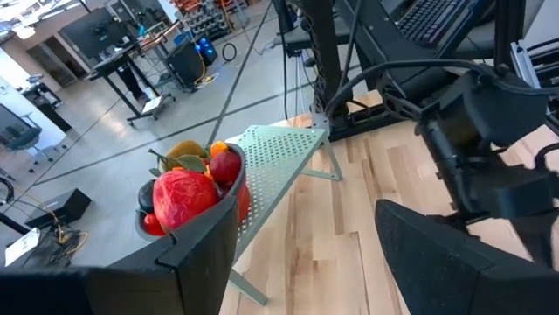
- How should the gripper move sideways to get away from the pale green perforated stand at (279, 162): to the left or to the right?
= right
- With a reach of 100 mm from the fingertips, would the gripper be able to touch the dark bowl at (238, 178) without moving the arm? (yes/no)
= No
